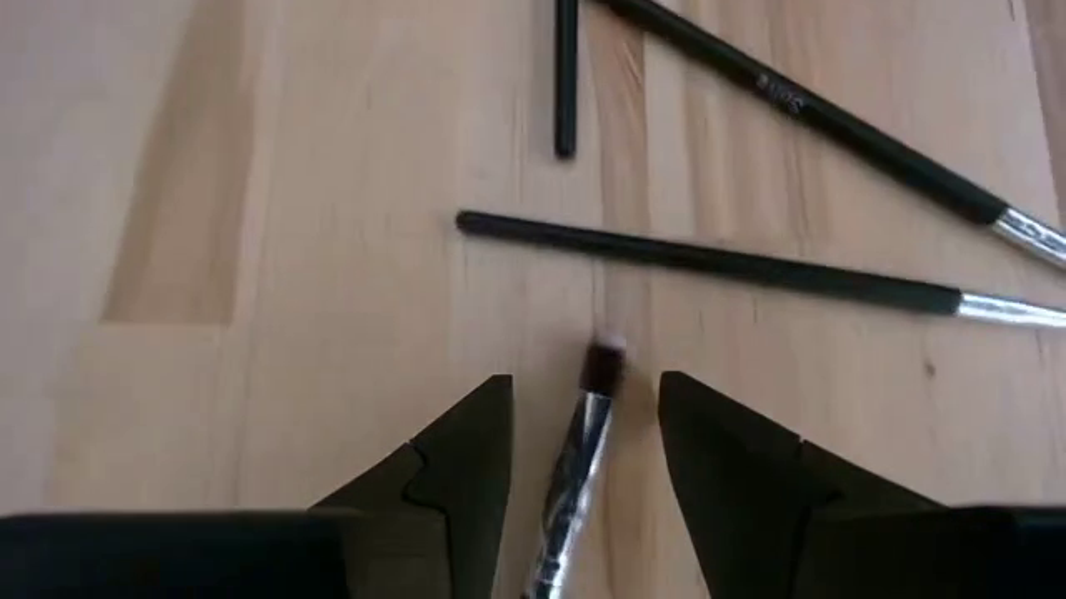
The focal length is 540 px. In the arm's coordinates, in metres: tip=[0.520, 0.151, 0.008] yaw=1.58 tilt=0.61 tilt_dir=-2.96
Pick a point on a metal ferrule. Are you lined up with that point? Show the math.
Metal ferrule: pixel (568, 501)
Spot straight below the gripper: (596, 390)
Offset right in the image ≈ -0.005 m
Offset up in the image ≈ -0.021 m
Image right, in the arm's axes = (cos(yaw), sin(yaw)) = (cos(1.58), sin(1.58)) = (-0.009, 1.000)
Image up, in the arm's axes = (-sin(yaw), cos(yaw)) = (-1.000, -0.009)
Move = offset right × image right + offset up × image up = -0.005 × (-0.009, 1.000) + (-0.021) × (-1.000, -0.009) = (0.021, -0.005) m
Target = tip + move = (0.520, 0.151) + (0.021, -0.005) = (0.541, 0.146) m
Distance to move = √(0.021² + (-0.005)²) = 0.022 m
Lined up (within 0.02 m)? 0.022 ≥ 0.02, so no
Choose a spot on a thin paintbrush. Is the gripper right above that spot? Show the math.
Thin paintbrush: pixel (901, 293)
Spot straight below the gripper: (596, 390)
Offset right in the image ≈ 0.063 m
Offset up in the image ≈ 0.019 m
Image right, in the arm's axes = (cos(yaw), sin(yaw)) = (cos(1.58), sin(1.58)) = (-0.009, 1.000)
Image up, in the arm's axes = (-sin(yaw), cos(yaw)) = (-1.000, -0.009)
Move = offset right × image right + offset up × image up = 0.063 × (-0.009, 1.000) + 0.019 × (-1.000, -0.009) = (-0.020, 0.063) m
Target = tip + move = (0.520, 0.151) + (-0.020, 0.063) = (0.500, 0.214) m
Distance to move = √((-0.020)² + 0.063²) = 0.066 m
Lined up (within 0.02 m)? 0.066 ≥ 0.02, so no
